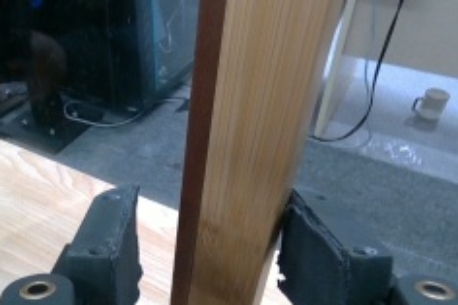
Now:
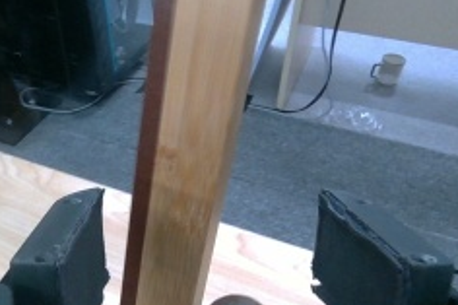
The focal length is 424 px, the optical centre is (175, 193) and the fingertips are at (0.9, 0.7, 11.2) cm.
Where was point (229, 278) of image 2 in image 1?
[271, 299]
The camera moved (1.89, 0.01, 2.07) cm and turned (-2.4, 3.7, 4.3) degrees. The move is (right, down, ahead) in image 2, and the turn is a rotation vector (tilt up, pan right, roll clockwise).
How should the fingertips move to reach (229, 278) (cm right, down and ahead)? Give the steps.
Match in image 1: (271, 299)
Lens distortion: small
With the camera's turn undone = (271, 299) rotated by (2.4, -3.7, -4.3) degrees = (249, 273)
Parallax in x = 249 - 229 = 20 px
Pixels from centre = 249 - 175 = 74 px
Depth = (focal length * move right - pixels from centre * move ahead) / parallax = (424 * 1.89 - 74 * 2.07) / 20 = (801.36 - 153.18) / 20 = 648.18 / 20 = 32.4 cm
Right of the camera = (x - centre x) * depth / focal length = (229 - 175) * 32.4 / 424 = 4.1 cm
Down from the camera = (y - centre y) * depth / focal length = (278 - 193) * 32.4 / 424 = 6.5 cm
From the fingertips = (right, down, depth) - fingertips = (4.1, 6.5, 32.4) - (0.9, 0.7, 11.2) = (3.2, 5.8, 21.2) cm
If I closed now, would that point be between the fingertips? no
